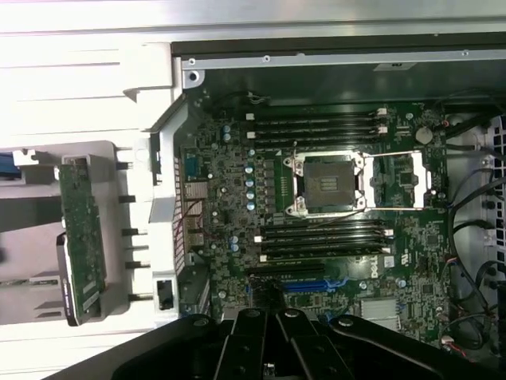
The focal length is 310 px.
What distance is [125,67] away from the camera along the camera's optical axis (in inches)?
8.24

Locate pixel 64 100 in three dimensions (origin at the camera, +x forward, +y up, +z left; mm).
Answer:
(371, 107, 225)

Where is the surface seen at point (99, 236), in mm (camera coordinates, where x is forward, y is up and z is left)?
(349, -52, 172)

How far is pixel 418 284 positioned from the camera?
14.49 inches

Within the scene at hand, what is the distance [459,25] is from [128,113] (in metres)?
0.42

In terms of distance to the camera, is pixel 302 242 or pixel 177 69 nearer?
pixel 177 69

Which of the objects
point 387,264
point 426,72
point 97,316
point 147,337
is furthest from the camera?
point 387,264

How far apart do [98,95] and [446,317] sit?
1.611 ft

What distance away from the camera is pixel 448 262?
13.84 inches

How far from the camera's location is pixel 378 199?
1.185 feet

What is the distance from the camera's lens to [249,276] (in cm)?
36.0

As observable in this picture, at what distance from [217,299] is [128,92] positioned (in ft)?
0.81

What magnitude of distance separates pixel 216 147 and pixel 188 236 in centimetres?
10.4

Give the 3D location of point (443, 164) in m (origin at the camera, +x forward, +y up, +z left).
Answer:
(0.367, 0.030, -0.224)

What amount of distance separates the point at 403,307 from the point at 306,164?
203mm

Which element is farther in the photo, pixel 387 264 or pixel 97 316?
pixel 387 264

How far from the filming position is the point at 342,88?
0.30 metres

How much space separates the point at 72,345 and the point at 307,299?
29.0cm

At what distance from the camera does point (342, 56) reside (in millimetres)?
212

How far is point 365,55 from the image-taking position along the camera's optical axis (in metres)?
0.21

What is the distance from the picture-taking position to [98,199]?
1.149ft

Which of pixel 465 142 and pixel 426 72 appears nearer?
pixel 426 72

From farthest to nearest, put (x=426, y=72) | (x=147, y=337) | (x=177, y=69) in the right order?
(x=426, y=72) > (x=177, y=69) > (x=147, y=337)
